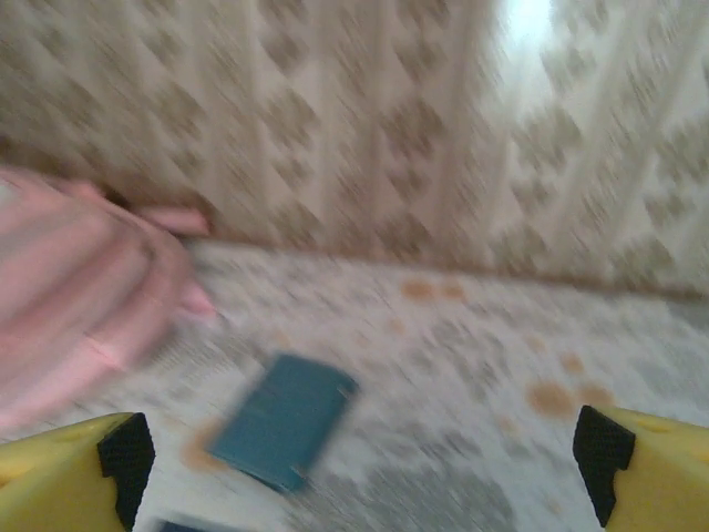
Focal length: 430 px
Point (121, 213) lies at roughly 48.5 cm from the camera.
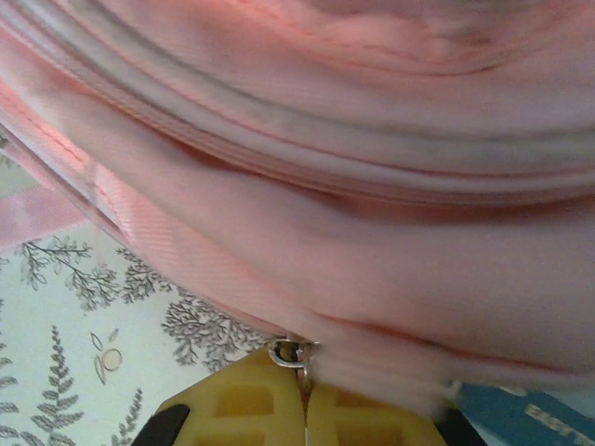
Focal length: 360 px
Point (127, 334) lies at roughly 13.3 cm from the camera.
